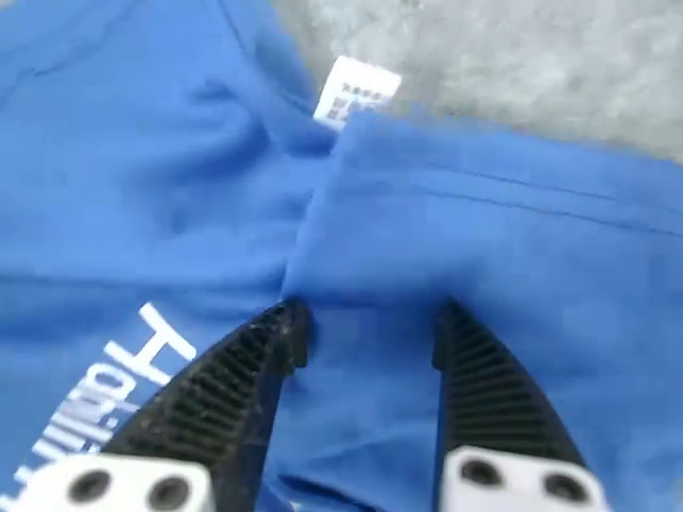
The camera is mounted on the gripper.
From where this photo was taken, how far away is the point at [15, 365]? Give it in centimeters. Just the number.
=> 14.3
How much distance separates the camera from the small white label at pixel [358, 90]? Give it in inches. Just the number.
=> 4.6
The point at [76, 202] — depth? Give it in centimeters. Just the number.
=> 12.5
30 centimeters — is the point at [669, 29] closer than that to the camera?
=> Yes
